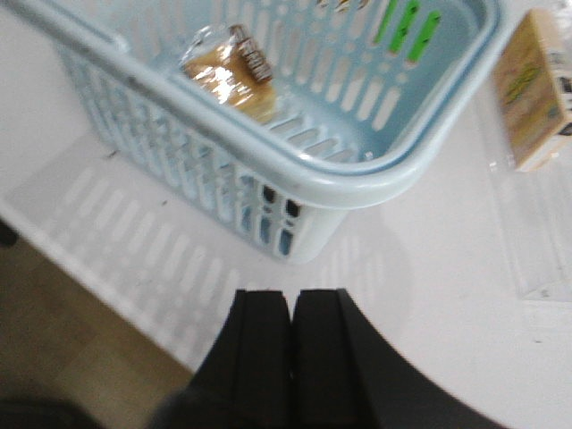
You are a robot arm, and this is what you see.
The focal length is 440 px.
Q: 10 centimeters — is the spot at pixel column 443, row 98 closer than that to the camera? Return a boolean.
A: False
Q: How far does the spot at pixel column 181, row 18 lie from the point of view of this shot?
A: 46.5 centimeters.
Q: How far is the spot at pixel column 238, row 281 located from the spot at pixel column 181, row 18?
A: 28.3 centimeters.
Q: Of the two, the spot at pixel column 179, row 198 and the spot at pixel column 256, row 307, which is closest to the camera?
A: The spot at pixel column 256, row 307.
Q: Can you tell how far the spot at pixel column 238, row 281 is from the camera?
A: 38.3 centimeters.
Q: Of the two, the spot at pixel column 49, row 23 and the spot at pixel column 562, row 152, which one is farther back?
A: The spot at pixel column 562, row 152.
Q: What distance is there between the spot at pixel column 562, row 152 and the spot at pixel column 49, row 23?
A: 51.3 centimeters.
